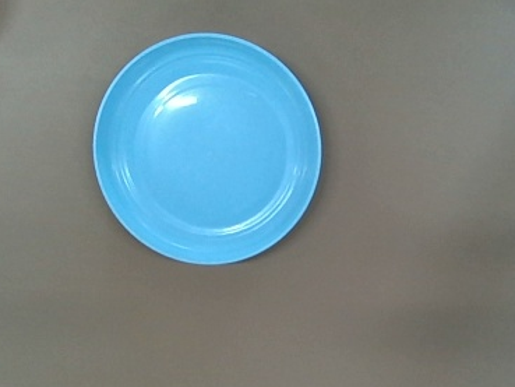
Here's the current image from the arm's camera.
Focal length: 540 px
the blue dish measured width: 20.1 cm
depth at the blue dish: 48.6 cm
